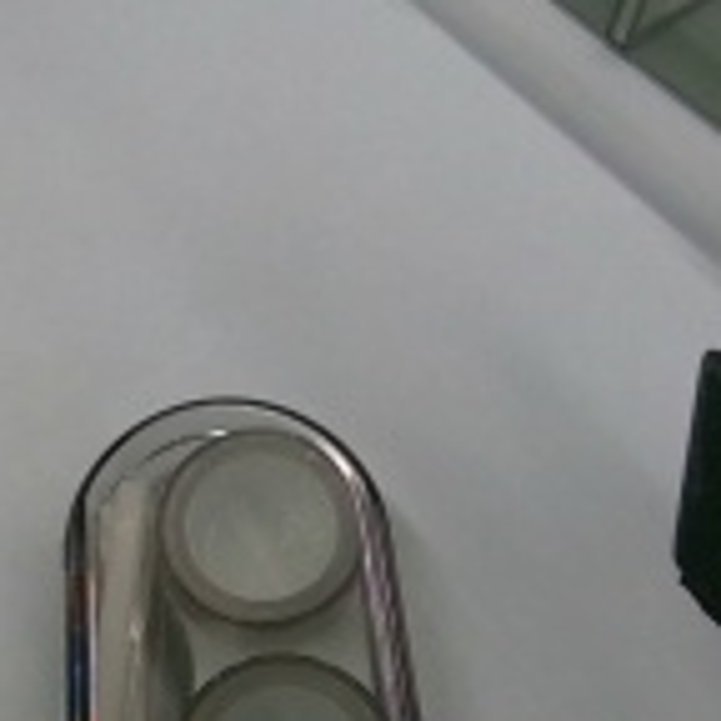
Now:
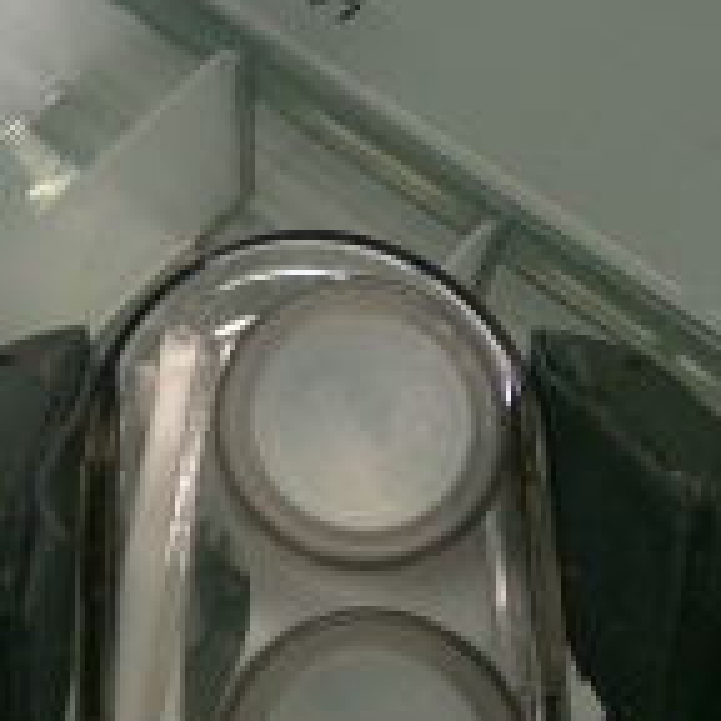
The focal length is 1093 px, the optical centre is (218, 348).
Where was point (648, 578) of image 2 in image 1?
on the gripper
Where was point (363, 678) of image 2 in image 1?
moved
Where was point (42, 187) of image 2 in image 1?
out of view
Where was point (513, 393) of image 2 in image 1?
on the gripper
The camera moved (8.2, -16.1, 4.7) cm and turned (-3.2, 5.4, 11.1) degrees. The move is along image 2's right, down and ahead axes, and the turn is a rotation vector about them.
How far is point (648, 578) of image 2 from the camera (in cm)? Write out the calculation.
Match in image 1: it moves with the camera, so can't triangulate
Depth ≈ 7.2 cm
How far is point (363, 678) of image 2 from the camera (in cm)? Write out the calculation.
Match in image 1: it moved, so can't triangulate
Depth ≈ 8.0 cm
